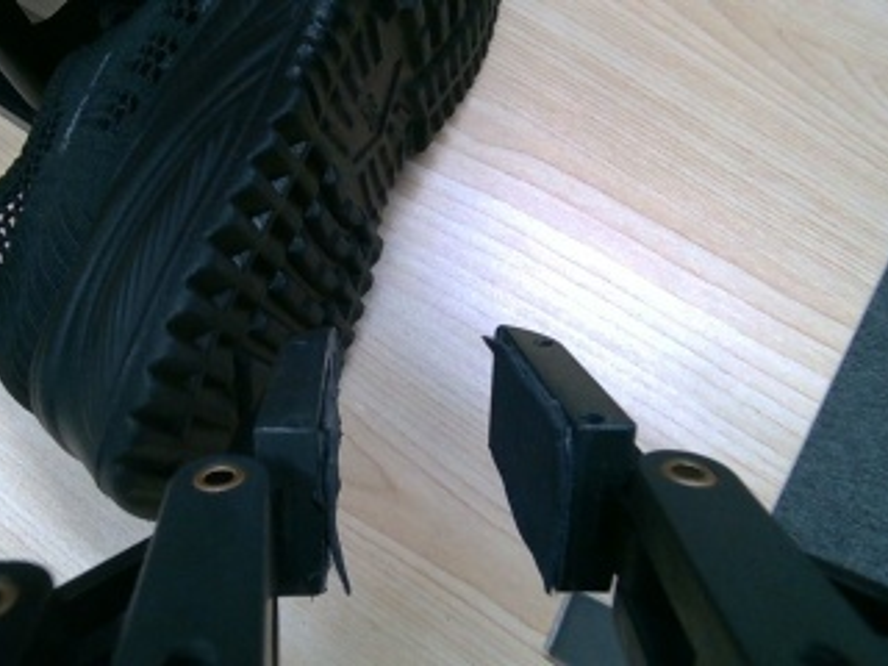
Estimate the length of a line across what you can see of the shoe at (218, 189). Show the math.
True size ~ 11.6 cm
Endpoints: (73, 59), (358, 315)
Size in pixels = sqrt((358 - 73)**2 + (315 - 59)**2) = 383 px
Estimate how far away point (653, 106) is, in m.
0.229
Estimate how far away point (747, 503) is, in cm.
6.4
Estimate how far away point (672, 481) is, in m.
0.067
